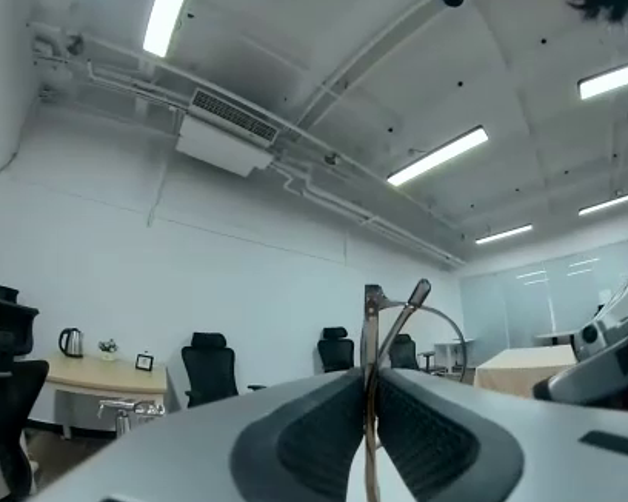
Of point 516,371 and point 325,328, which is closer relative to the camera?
point 516,371

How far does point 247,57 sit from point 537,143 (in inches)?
155.53

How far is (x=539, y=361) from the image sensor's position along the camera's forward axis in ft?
4.052

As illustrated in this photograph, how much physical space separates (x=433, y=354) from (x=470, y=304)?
2330 mm

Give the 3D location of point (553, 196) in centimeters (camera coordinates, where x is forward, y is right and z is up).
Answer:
(309.3, 477.7, 117.6)

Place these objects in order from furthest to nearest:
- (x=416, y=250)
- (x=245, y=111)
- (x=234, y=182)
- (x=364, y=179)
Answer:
1. (x=416, y=250)
2. (x=364, y=179)
3. (x=234, y=182)
4. (x=245, y=111)

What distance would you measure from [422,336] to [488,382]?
9.411 ft

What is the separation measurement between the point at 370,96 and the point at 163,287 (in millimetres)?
2918

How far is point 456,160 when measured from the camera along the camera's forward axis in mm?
2994

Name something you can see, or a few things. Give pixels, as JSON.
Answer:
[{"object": "glasses", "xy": [371, 321]}]

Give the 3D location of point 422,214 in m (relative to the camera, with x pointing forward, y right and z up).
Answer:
(4.555, 2.299, 0.796)

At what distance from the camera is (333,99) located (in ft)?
7.584

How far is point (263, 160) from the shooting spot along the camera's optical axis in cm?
247.0

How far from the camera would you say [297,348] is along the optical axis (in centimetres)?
280.4

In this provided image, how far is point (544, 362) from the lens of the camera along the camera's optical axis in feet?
3.752

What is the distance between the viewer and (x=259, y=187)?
3.054 m

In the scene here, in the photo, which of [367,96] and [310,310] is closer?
[367,96]

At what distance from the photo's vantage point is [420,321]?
4.152m
